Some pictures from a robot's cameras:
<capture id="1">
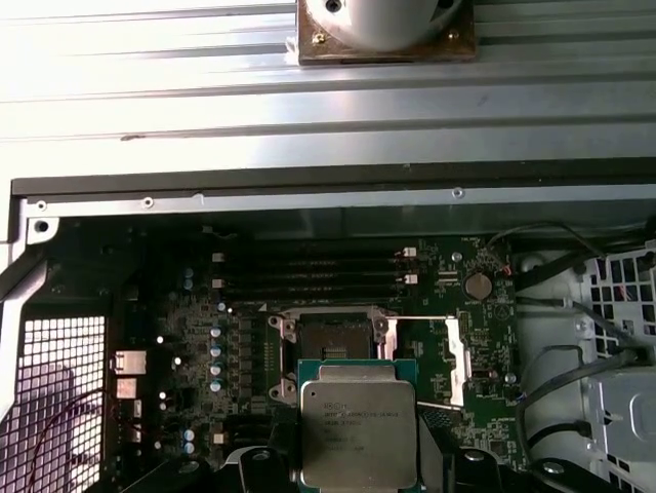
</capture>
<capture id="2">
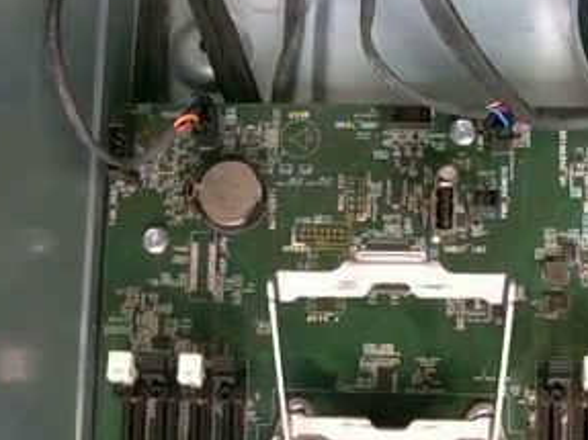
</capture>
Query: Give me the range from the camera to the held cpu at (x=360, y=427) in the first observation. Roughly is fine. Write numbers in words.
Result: Fifteen centimetres.
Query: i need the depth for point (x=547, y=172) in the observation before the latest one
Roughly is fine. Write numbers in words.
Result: Seventeen centimetres.
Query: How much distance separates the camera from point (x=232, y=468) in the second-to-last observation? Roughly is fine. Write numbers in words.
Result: Ten centimetres.
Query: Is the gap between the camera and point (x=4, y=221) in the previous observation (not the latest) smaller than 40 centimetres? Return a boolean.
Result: True
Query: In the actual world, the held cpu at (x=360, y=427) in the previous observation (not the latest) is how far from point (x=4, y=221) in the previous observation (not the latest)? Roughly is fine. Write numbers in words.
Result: Eighteen centimetres.
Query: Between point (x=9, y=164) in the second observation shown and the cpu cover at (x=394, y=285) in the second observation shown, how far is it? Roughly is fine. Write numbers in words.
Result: Eleven centimetres.
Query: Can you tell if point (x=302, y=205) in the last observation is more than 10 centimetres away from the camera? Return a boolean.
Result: True
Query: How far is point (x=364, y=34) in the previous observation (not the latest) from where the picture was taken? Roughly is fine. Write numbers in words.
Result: Thirty-four centimetres.
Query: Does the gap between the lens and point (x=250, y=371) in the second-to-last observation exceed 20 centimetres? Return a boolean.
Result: True
